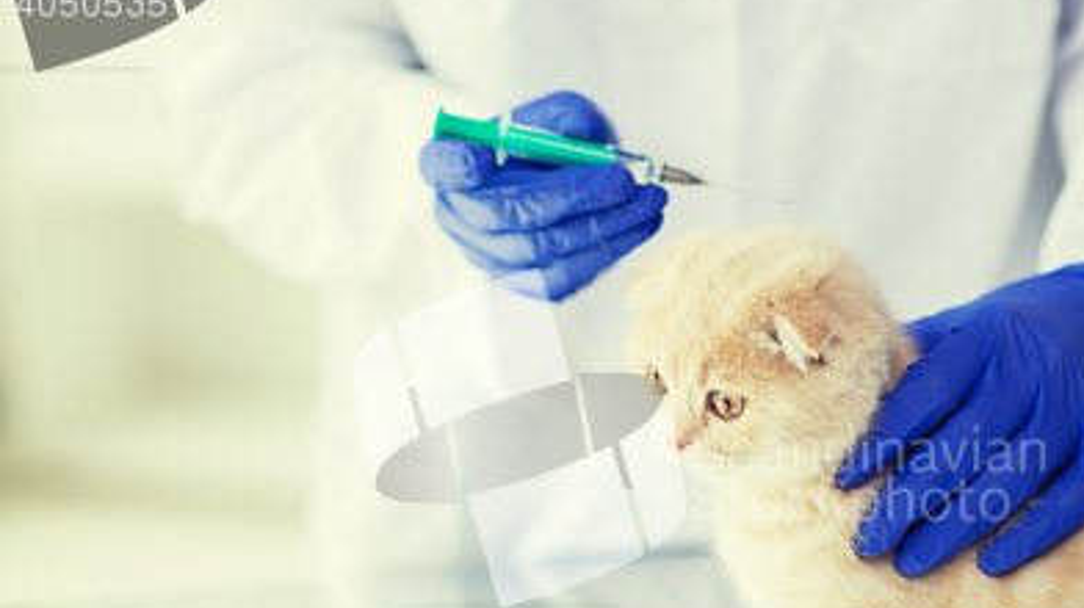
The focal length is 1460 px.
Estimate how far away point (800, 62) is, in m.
0.67
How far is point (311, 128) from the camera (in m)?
0.67
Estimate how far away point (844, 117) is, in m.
0.69
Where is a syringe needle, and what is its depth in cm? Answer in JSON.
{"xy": [698, 181], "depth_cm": 53.5}
